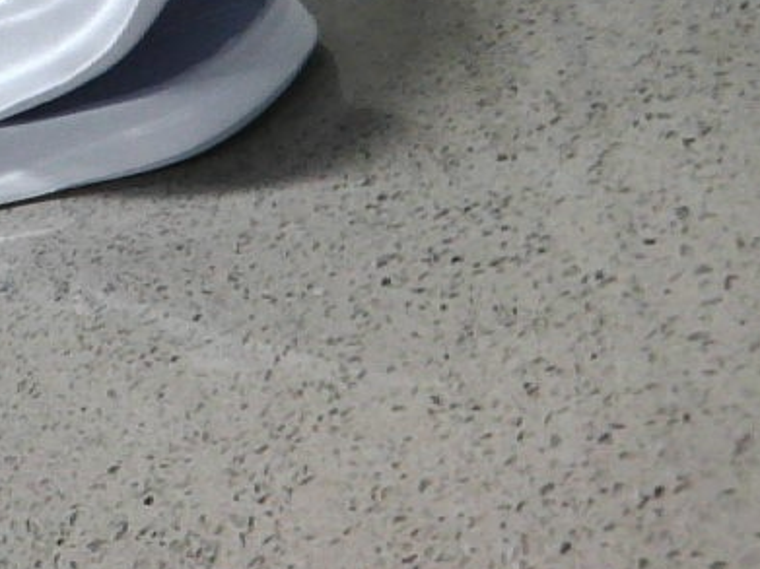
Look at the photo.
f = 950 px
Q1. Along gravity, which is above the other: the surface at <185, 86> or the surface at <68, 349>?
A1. the surface at <185, 86>

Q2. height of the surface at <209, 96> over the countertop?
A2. around 2.0 cm

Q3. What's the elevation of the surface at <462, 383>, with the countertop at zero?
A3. around 0.0 cm

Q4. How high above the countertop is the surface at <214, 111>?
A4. around 1.6 cm

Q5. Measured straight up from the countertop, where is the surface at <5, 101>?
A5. around 4.1 cm

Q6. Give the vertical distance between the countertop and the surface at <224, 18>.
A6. around 3.0 cm

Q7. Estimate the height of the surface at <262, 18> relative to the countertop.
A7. around 2.7 cm

